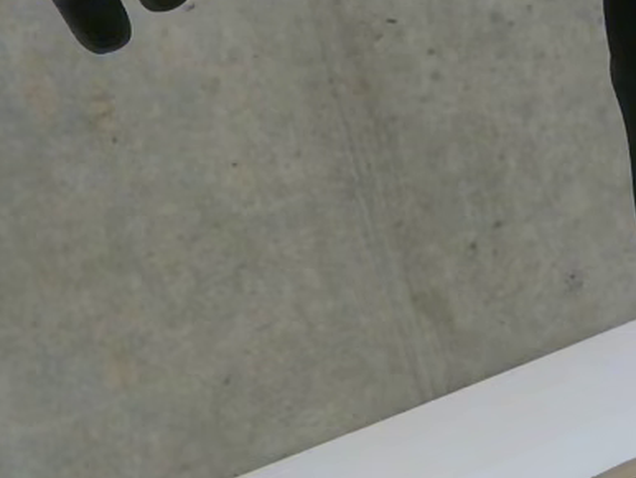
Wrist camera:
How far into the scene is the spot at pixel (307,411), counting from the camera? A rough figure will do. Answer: Approximately 0.72 meters.
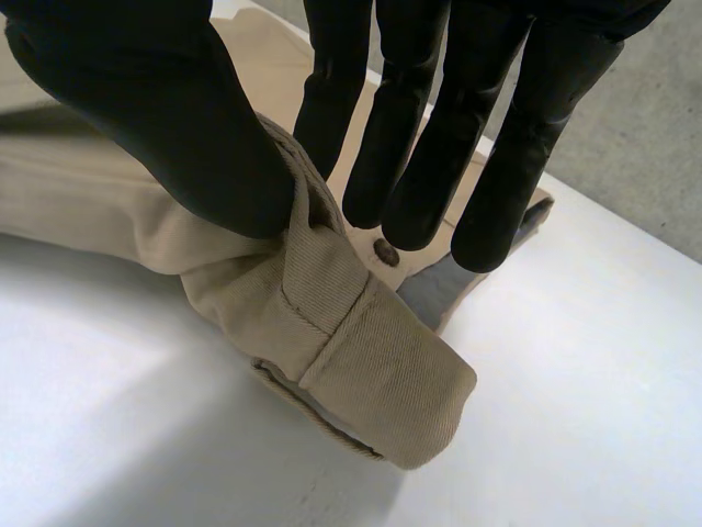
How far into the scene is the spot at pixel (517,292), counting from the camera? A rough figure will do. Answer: Approximately 0.29 meters.
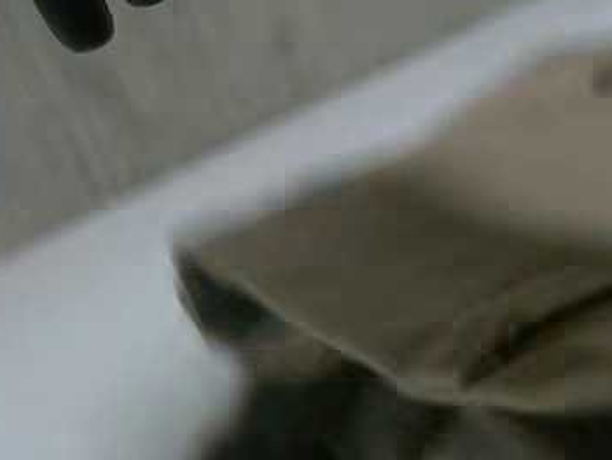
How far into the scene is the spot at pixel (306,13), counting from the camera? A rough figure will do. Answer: Approximately 0.67 meters.
